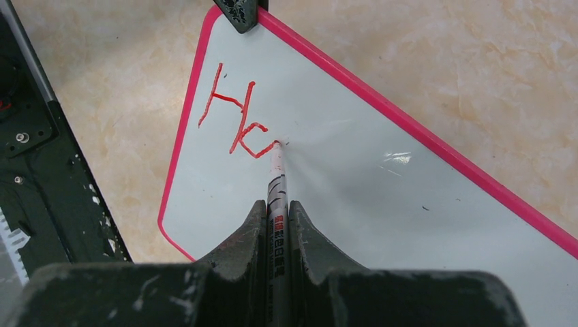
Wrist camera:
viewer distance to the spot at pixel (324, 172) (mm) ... 186
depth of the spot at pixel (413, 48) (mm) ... 377
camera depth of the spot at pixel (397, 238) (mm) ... 186
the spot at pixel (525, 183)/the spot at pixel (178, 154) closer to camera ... spot at pixel (178, 154)
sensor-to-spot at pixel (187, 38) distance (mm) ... 387
